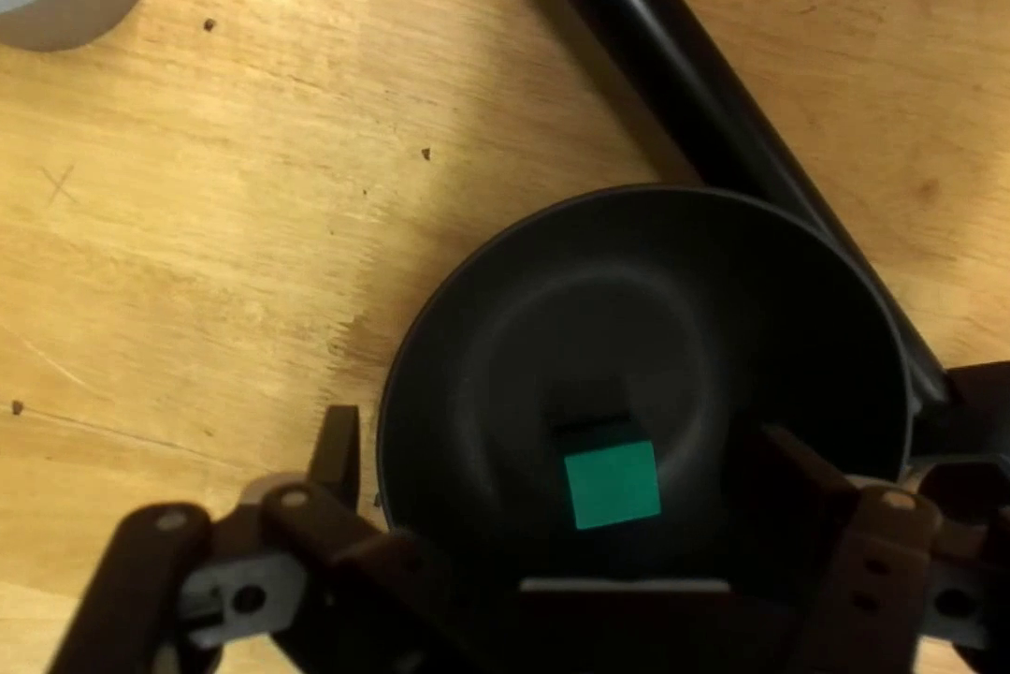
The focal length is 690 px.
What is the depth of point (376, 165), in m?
0.265
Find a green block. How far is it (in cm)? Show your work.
Position in the image: (612, 471)
Opposite edges: (571, 493), (656, 476)
Size in pixels = √((656 − 571)² + (493 − 476)²) = 87 px
True size ≈ 3.2 cm
Distance = focal length × true size / size in pixels = 690 × 3.2 / 87 = 25.4 cm
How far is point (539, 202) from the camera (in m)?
0.268
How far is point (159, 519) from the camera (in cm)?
10.6
